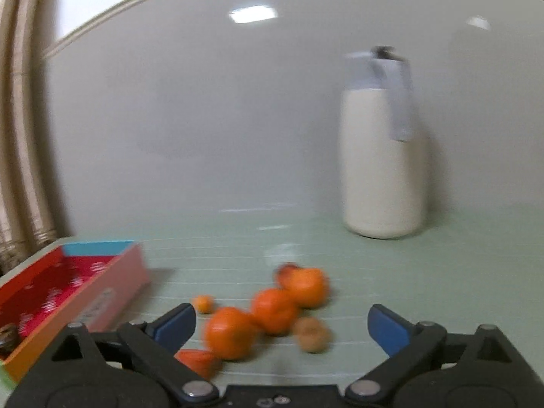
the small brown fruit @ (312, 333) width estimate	0.03m.
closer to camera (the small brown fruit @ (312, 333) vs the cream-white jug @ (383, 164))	The small brown fruit.
